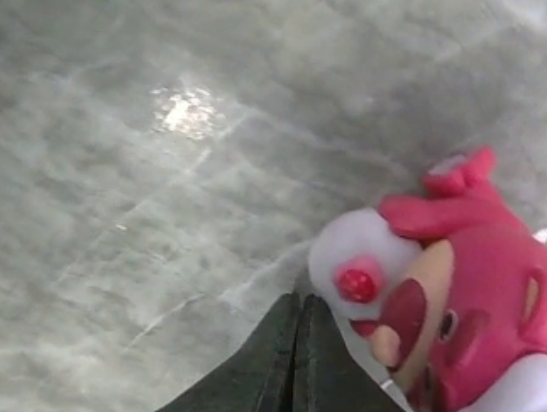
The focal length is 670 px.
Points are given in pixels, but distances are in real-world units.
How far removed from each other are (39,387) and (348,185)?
0.094 metres

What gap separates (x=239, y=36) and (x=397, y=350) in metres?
0.072

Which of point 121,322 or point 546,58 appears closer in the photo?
point 546,58

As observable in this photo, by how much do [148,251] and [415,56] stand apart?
0.074 metres

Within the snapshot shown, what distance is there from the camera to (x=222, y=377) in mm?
96

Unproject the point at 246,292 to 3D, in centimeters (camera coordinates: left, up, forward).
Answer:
(0.6, -2.0, 15.6)

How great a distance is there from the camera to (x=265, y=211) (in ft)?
0.491

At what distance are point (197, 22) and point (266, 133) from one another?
2.7 cm

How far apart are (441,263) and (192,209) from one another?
64 mm

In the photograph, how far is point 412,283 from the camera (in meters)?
0.109

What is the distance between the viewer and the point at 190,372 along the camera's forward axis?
0.539 feet

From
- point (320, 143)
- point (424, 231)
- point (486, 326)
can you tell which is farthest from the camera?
point (320, 143)

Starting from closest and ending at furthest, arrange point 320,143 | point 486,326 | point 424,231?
point 486,326 < point 424,231 < point 320,143

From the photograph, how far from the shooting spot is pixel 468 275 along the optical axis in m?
0.104

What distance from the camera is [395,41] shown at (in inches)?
5.33

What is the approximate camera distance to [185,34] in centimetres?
14.1

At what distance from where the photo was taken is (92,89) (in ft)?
0.482

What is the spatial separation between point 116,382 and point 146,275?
1.22 inches

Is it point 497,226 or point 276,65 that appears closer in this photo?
point 497,226

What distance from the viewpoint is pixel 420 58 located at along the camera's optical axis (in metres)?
0.136

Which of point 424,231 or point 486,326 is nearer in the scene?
point 486,326

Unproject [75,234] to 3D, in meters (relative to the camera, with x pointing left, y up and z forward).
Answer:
(0.046, -0.007, 0.158)

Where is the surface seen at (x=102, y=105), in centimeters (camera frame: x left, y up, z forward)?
(3.7, 2.1, 14.8)
